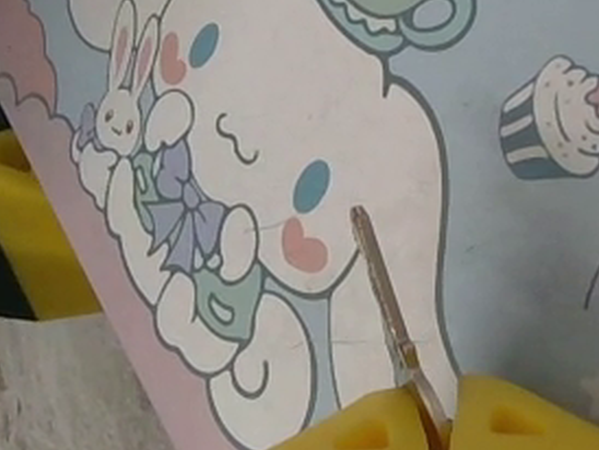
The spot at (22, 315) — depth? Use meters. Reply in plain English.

From the lens, the spot at (22, 315) is about 0.209 meters away.

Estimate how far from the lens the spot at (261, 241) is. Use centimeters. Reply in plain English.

The spot at (261, 241) has a depth from the camera of 12.8 centimeters.

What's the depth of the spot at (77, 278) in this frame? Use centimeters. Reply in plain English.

From the viewpoint of this photo, the spot at (77, 278) is 19.3 centimeters away.

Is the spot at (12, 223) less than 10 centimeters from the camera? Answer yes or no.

No.

